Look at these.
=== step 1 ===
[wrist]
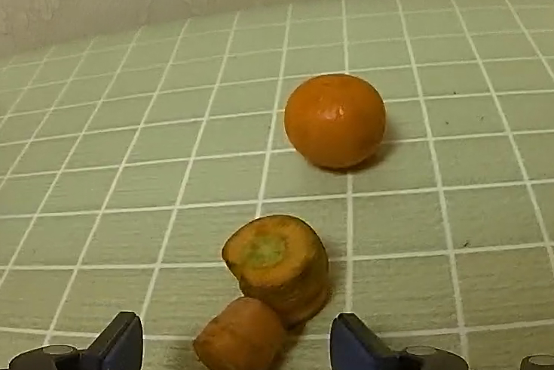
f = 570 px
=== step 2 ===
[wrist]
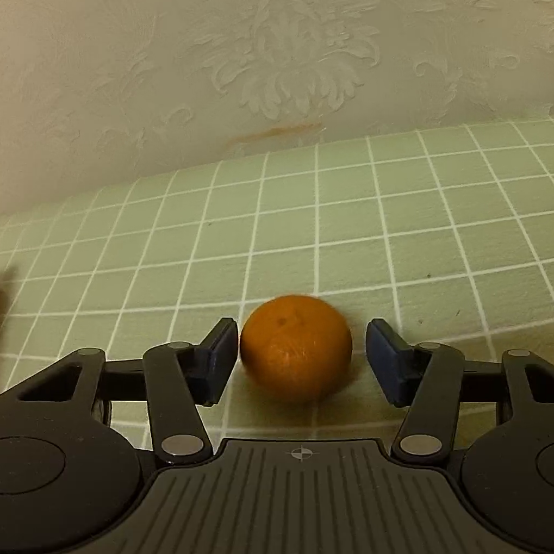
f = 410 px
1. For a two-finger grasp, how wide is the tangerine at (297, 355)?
Roughly 0.042 meters.
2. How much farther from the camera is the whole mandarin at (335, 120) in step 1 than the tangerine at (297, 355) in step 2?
0.086 meters.
